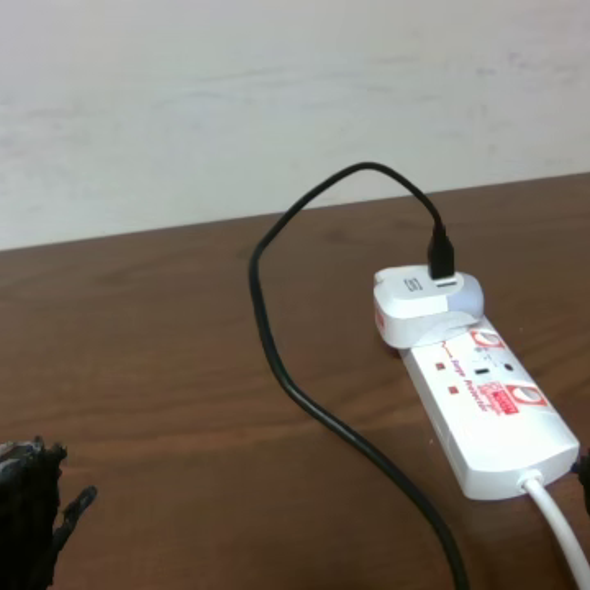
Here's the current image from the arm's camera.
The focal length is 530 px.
Were the photo reflected across its vertical midline, where would the white plug located at (425, 304) end up, right or left?
left

Seen from the camera, to align the gripper with the white plug located at (425, 304), should I move the gripper left or right?
right

